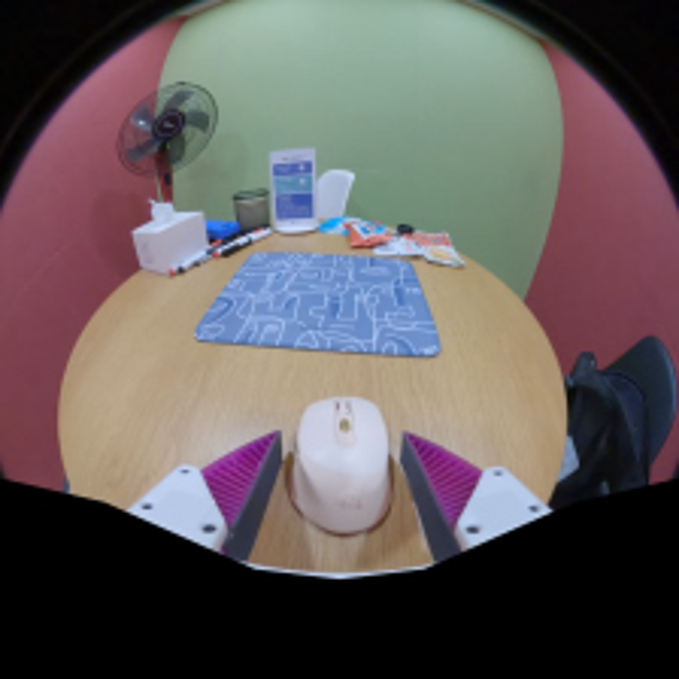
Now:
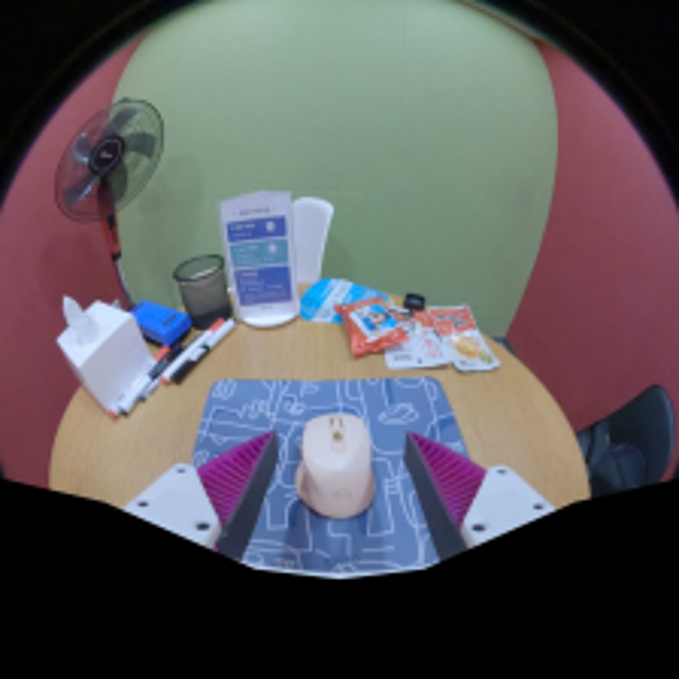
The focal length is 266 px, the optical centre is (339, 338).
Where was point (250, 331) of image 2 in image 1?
[281, 236]
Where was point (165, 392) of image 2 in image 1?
[215, 262]
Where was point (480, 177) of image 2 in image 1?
[488, 161]
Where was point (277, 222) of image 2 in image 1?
[306, 165]
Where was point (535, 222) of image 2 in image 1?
[543, 206]
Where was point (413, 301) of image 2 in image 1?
[404, 228]
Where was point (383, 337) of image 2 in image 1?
[373, 237]
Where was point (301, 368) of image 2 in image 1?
[313, 250]
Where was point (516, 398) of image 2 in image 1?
[477, 284]
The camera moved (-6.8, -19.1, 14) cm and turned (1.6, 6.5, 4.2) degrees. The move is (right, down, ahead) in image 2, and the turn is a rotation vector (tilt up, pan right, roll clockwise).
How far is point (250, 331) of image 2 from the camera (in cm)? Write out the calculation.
In image 1: (281, 236)
Lens distortion: too large to triangulate
Depth: about 40.5 cm
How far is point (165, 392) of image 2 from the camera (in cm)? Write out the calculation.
In image 1: (215, 262)
Lens distortion: too large to triangulate
Depth: about 29.6 cm
